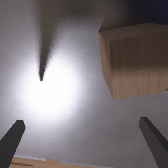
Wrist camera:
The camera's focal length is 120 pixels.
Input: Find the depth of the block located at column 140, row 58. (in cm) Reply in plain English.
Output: The distance from the camera to the block located at column 140, row 58 is 7.3 centimeters.
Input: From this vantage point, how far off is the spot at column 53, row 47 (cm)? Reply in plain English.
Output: The estimated depth of the spot at column 53, row 47 from the camera is 10.7 centimeters.
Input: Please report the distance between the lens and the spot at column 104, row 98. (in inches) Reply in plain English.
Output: In camera coordinates, the spot at column 104, row 98 has a depth of 5.4 inches.
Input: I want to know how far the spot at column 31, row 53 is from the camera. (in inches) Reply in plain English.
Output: The camera sees the spot at column 31, row 53 at a depth of 4.3 inches.
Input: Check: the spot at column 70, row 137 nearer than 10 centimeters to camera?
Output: No.
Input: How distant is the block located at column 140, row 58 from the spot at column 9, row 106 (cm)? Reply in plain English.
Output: The distance separating the spot at column 9, row 106 and the block located at column 140, row 58 is roughly 13.8 centimeters.
